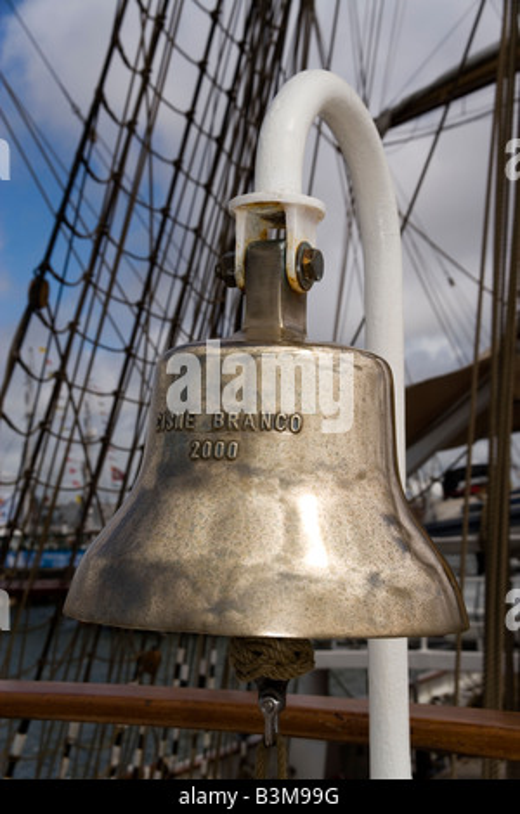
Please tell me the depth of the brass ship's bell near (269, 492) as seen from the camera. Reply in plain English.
Roughly 89.3 centimetres.
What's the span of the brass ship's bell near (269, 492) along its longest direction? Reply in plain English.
About 26.9 centimetres.
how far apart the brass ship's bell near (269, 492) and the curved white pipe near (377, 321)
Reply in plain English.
Roughly 40.0 centimetres in a straight line.
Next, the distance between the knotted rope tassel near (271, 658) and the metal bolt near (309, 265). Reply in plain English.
Close to 29.1 centimetres.
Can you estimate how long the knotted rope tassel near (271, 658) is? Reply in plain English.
Looks like 6.2 centimetres.
